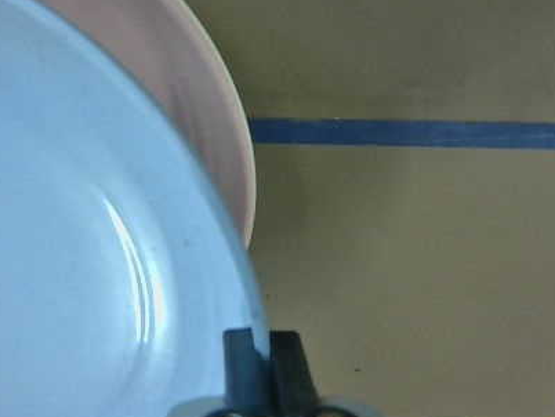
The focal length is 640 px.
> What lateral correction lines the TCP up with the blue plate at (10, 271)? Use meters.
Maybe 0.075 meters left.
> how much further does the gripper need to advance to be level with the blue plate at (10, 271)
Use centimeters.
3.7 centimeters more.
